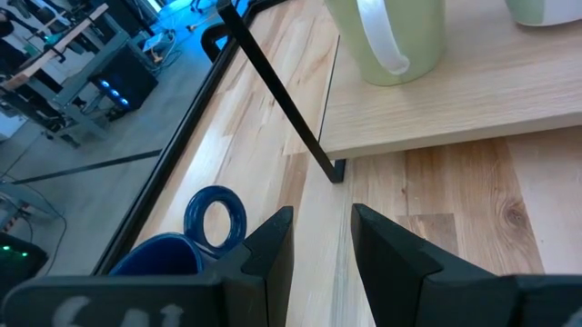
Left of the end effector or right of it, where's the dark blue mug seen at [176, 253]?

Left.

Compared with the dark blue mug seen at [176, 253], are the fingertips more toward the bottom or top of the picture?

Top.

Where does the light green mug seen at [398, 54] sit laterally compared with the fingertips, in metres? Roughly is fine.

Right: 0.06 m.

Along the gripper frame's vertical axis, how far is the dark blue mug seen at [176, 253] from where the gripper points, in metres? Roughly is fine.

Down: 0.08 m.

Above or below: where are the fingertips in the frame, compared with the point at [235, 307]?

Above.

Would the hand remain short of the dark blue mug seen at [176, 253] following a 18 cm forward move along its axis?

No.

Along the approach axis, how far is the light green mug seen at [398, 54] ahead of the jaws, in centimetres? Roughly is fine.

About 12 cm.

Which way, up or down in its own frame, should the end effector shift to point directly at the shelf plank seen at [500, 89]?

Up.

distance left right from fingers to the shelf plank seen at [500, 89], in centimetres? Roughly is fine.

Right: 14 cm.

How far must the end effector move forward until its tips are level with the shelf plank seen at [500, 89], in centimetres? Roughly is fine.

About 12 cm.

